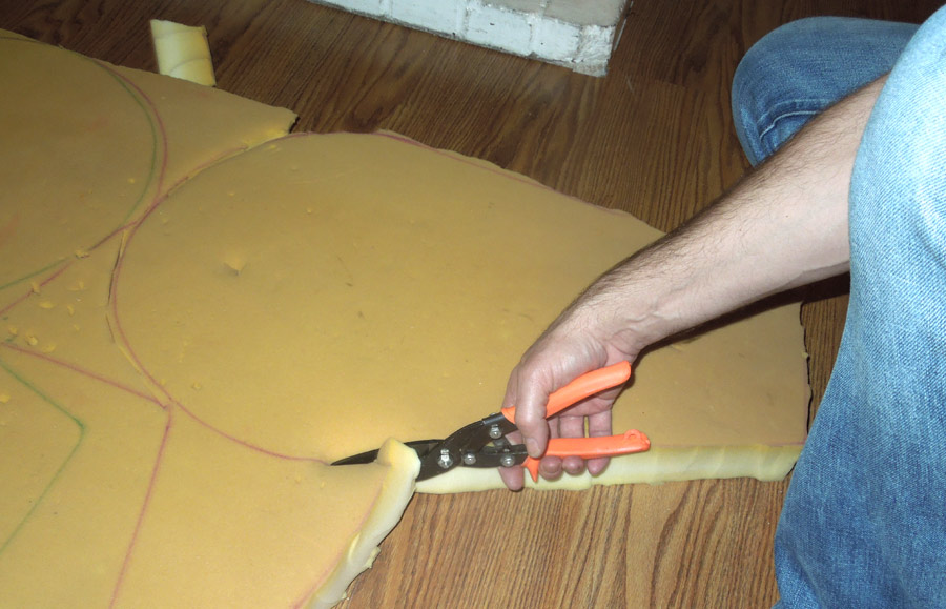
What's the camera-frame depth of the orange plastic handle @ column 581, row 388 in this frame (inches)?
The camera is 32.8 in from the orange plastic handle @ column 581, row 388.
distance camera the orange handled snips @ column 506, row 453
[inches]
Maybe 34.1 in.
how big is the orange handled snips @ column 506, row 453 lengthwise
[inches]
About 9.4 in.
